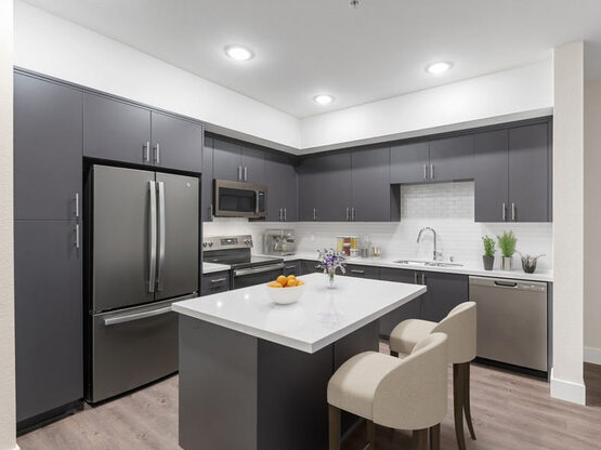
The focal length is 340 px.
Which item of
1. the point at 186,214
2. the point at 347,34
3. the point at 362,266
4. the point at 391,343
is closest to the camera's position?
the point at 391,343

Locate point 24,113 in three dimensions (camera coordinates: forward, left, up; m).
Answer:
(2.33, 1.80, 0.73)

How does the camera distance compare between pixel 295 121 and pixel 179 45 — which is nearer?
pixel 179 45

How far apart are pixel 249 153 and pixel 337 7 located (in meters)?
2.29

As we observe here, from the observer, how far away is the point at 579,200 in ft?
8.31

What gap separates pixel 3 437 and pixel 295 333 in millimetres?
1015

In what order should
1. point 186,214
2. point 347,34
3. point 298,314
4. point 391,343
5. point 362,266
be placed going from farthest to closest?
1. point 362,266
2. point 186,214
3. point 347,34
4. point 391,343
5. point 298,314

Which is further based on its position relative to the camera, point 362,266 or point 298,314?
point 362,266

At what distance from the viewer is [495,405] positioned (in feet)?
8.36

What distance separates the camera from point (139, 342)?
2901 millimetres

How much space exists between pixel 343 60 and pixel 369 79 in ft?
1.65

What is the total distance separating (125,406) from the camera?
2.68 m

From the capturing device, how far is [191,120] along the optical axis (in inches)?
131

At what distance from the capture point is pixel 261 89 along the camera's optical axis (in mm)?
3778

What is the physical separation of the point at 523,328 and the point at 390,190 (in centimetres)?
201

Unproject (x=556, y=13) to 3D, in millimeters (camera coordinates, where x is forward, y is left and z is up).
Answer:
(2237, -1758, 1456)

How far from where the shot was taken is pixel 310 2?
2.26 meters

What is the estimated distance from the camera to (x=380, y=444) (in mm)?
2173

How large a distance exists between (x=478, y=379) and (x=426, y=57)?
2.92 m

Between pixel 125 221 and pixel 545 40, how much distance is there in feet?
11.9

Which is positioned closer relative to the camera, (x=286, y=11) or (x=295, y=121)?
(x=286, y=11)

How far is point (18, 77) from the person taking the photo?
2.30 metres

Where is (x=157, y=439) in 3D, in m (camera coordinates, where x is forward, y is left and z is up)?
(2.24, 0.91, -1.38)
